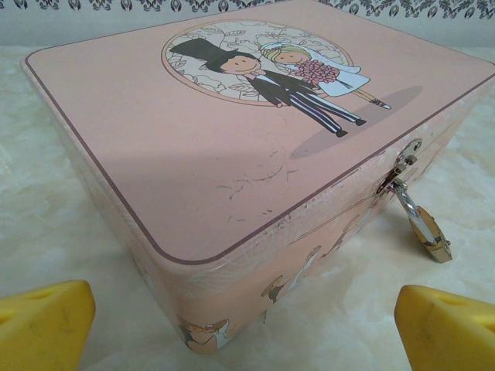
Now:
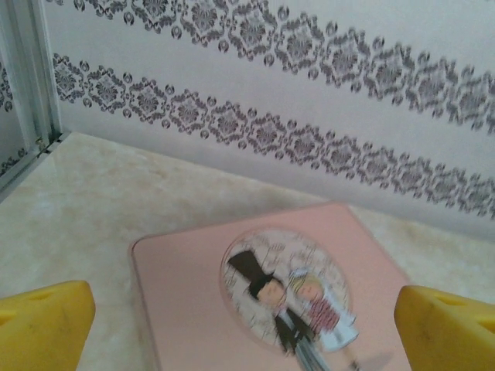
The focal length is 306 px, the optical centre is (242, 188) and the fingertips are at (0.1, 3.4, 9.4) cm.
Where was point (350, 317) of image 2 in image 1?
[354, 69]
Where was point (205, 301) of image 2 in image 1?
[146, 81]
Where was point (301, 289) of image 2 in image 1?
[279, 57]
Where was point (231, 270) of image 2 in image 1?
[177, 55]
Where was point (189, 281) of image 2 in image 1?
[119, 71]
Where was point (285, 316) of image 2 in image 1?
[266, 78]
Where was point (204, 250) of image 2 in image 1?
[134, 46]
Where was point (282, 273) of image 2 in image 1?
[249, 48]
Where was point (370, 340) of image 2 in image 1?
[388, 81]
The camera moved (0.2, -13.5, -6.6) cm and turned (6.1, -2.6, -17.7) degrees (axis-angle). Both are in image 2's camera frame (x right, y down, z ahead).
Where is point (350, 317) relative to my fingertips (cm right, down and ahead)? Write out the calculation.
In image 1: (354, 69)
Lens distortion: small
Corrected for the turn = (354, 69) rotated by (-6.1, 2.6, 17.7) degrees = (392, 144)
Parallax in y = 144 - 317 = -173 px
Pixels from centre = 144 - 188 = -44 px
Depth = (focal length * move down - pixels from centre * move ahead) / parallax = (306 * (-13.5) - (-44) * (-6.6)) / (-173) = (-4131 - 290.4) / (-173) = -4421.4 / (-173) = 25.6 cm
Right of the camera: about 9.1 cm
Down from the camera: about 10.9 cm
From the fingertips = (right, down, depth) - fingertips = (9.1, 10.9, 25.6) - (0.1, 3.4, 9.4) = (9.0, 7.5, 16.2) cm
If I closed now, would that point be between the fingertips? no
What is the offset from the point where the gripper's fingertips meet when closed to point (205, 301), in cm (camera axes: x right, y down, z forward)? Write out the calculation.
In image 1: (146, 81)
Lens distortion: small
Corrected for the turn = (146, 81) rotated by (-6.1, 2.6, 17.7) degrees = (194, 96)
Parallax in y = 96 - 301 = -205 px
Pixels from centre = 96 - 188 = -92 px
Depth = (focal length * move down - pixels from centre * move ahead) / parallax = (306 * (-13.5) - (-92) * (-6.6)) / (-205) = (-4131 - 607.2) / (-205) = -4738.2 / (-205) = 23.1 cm
Right of the camera = (x - centre x) * depth / focal length = (205 - 242) * 23.1 / 306 = -2.8 cm
Down from the camera = (y - centre y) * depth / focal length = (301 - 188) * 23.1 / 306 = 8.5 cm
From the fingertips = (right, down, depth) - fingertips = (-2.8, 8.5, 23.1) - (0.1, 3.4, 9.4) = (-2.9, 5.1, 13.7) cm
If I closed now, would that point be between the fingertips? no
